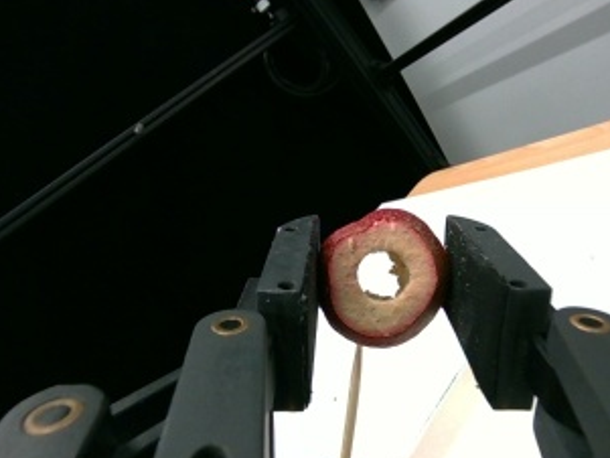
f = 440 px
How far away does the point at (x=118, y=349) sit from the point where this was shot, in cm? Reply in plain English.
The depth of the point at (x=118, y=349) is 119.2 centimetres.

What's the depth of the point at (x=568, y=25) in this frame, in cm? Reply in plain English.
From the viewpoint of this photo, the point at (x=568, y=25) is 126.6 centimetres away.

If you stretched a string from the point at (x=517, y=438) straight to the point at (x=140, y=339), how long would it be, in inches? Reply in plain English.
The real-world distance between the point at (x=517, y=438) and the point at (x=140, y=339) is approximately 45.5 inches.

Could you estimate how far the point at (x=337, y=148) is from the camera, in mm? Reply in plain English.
In camera coordinates, the point at (x=337, y=148) has a depth of 1556 millimetres.

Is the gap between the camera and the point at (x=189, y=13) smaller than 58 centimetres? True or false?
false

